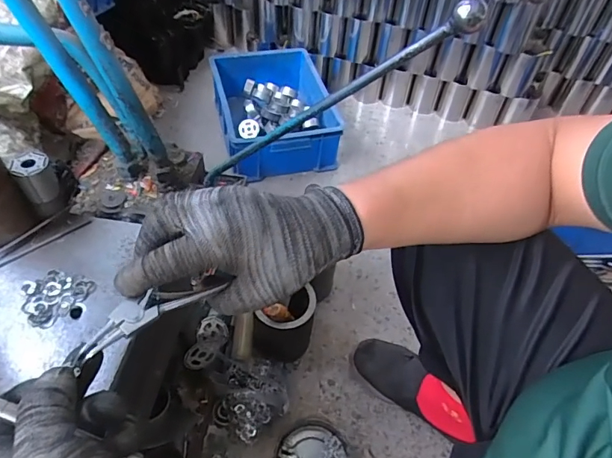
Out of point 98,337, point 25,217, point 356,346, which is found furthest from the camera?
point 356,346

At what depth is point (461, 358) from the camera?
1.648ft

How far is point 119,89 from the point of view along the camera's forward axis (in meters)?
0.537

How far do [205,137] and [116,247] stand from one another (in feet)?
2.867

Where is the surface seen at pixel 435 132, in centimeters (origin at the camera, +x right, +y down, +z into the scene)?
(40.5, -30.3, 139.6)

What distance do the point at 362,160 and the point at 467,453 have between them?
95.0 cm

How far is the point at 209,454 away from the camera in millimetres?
753

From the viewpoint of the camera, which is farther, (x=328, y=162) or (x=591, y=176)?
(x=328, y=162)

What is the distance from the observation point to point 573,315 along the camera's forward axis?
17.56 inches

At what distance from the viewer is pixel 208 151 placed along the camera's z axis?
127.8cm

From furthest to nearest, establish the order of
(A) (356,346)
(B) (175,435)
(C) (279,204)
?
1. (A) (356,346)
2. (B) (175,435)
3. (C) (279,204)

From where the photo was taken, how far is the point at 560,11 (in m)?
1.236

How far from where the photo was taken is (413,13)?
4.000 feet

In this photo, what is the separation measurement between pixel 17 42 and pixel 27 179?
21.9 centimetres

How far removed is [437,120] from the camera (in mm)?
1406

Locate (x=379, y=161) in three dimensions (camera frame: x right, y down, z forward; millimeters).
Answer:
(217, -200, 1316)

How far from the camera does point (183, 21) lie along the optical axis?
1.436 m

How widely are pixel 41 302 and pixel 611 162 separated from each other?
518mm

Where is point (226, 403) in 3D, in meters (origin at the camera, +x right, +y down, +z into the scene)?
(-0.139, 0.305, 0.778)

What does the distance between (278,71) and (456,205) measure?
3.686 ft

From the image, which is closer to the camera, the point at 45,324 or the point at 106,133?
the point at 45,324

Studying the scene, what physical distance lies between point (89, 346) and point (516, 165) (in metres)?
0.362

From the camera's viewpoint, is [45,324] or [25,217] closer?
[45,324]
